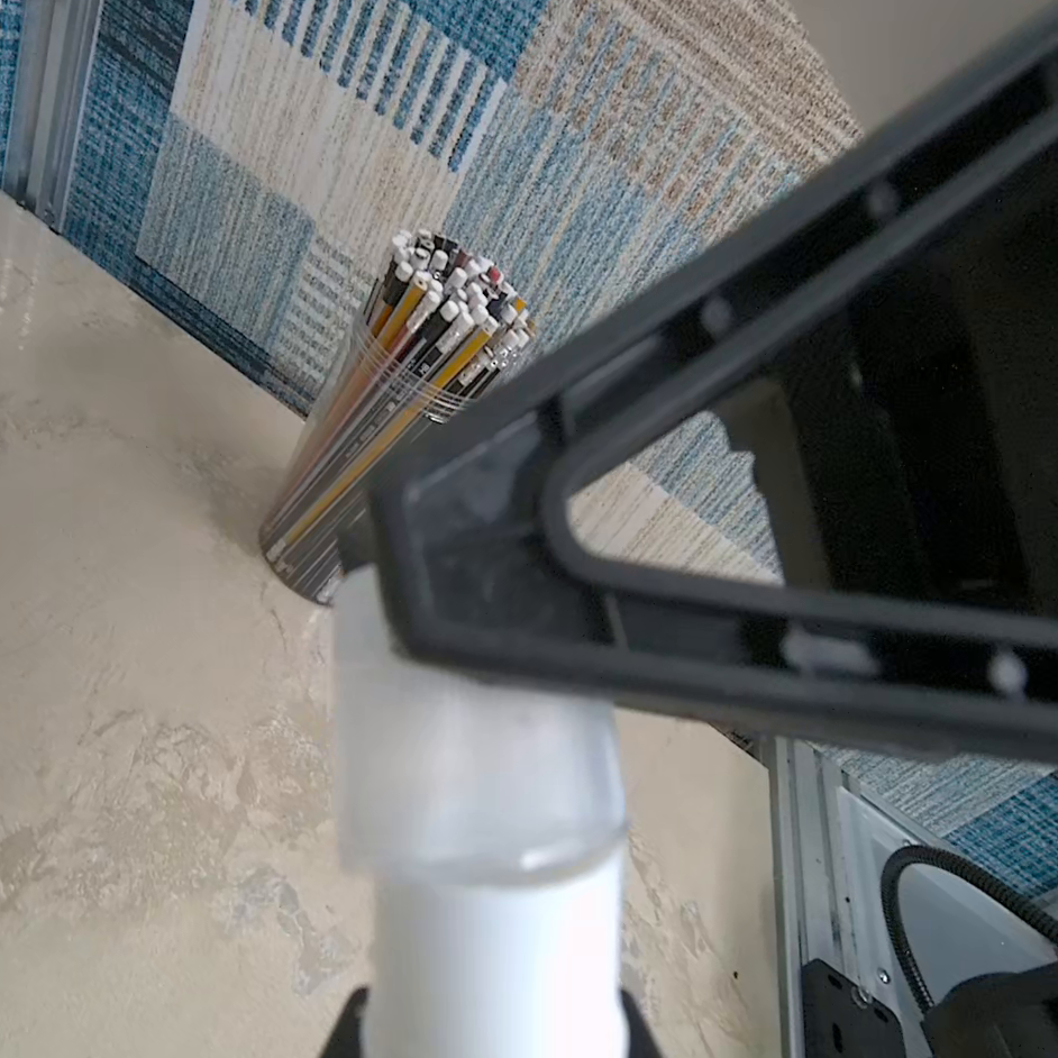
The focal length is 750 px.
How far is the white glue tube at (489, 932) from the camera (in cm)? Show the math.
True size ≈ 2.1 cm
Endpoints: (375, 934), (620, 931)
Apparent size = sqrt((620 - 375)^2 + (934 - 931)^2) = 245 px
Depth = focal length * true size / apparent size = 750 * 2.1 / 245 = 6.4 cm
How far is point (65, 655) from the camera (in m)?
0.343
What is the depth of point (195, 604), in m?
0.399
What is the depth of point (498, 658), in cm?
5.8
